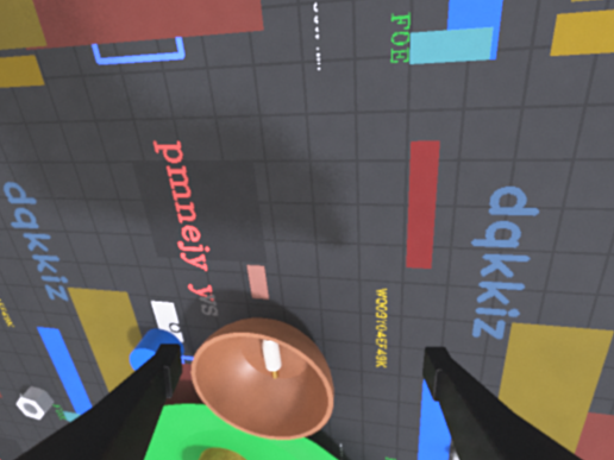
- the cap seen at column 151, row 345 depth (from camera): 317 mm
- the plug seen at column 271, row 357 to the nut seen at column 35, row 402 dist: 256 mm
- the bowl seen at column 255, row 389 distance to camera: 324 mm
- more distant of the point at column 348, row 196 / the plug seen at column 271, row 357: the plug seen at column 271, row 357
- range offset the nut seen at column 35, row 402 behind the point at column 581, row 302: 147 mm
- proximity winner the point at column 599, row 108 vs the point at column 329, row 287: the point at column 599, row 108
